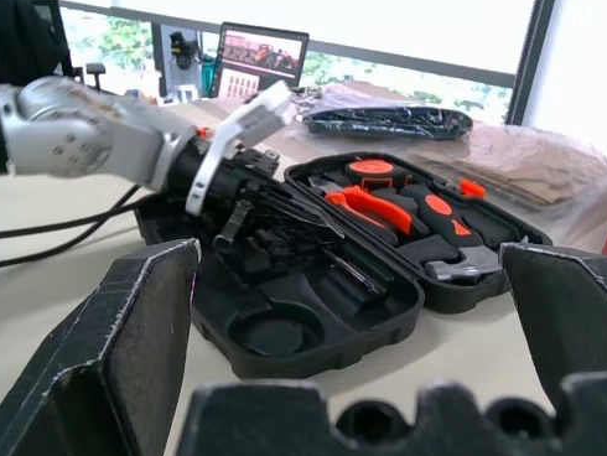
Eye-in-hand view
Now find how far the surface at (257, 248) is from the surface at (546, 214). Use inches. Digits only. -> 11.8
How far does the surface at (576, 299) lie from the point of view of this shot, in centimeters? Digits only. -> 7.4
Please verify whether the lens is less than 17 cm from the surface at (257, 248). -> No.
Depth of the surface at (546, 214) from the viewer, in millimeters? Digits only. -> 480
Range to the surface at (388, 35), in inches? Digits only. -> 43.6
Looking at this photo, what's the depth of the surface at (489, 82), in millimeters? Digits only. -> 986
